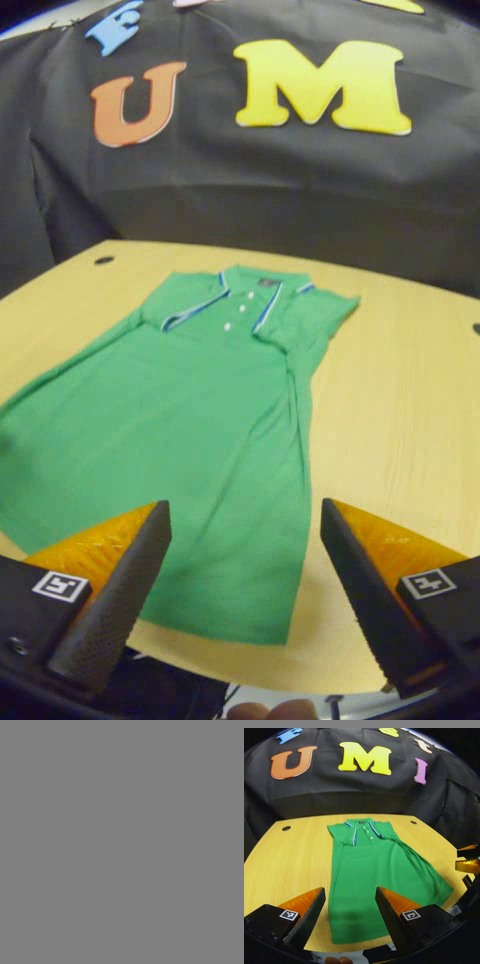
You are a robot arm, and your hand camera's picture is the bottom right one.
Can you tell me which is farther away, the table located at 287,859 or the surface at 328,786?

Probably the surface at 328,786.

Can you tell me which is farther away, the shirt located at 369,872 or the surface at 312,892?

Probably the shirt located at 369,872.

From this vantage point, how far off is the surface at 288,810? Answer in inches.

About 19.5 in.

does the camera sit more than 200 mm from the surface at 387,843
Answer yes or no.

yes

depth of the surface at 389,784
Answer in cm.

I'd say 56.0 cm.

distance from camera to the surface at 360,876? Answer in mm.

It's about 273 mm away.

